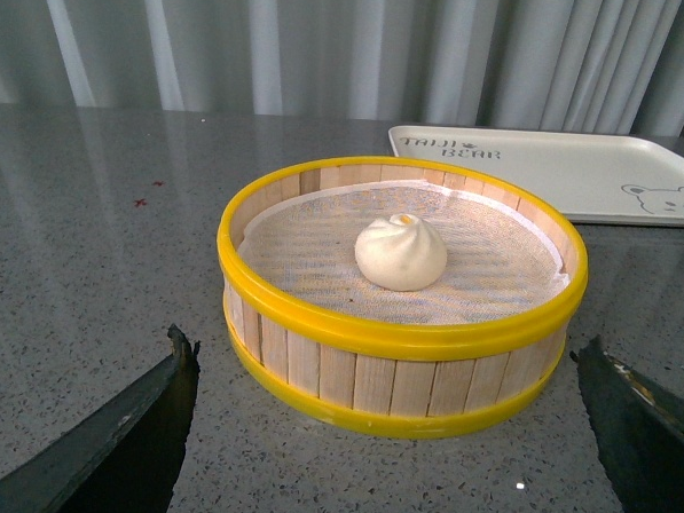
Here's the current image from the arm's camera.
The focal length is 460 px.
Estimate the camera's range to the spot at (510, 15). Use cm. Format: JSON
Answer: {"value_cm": 68.4}
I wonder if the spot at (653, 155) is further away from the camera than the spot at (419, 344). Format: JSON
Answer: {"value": true}
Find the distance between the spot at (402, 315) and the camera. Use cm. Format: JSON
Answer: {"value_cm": 26.9}
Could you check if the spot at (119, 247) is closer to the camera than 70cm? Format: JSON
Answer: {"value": true}
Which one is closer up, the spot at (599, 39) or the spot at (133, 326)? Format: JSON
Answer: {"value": "spot at (133, 326)"}
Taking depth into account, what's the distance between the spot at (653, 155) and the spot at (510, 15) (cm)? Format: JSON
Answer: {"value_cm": 29.1}
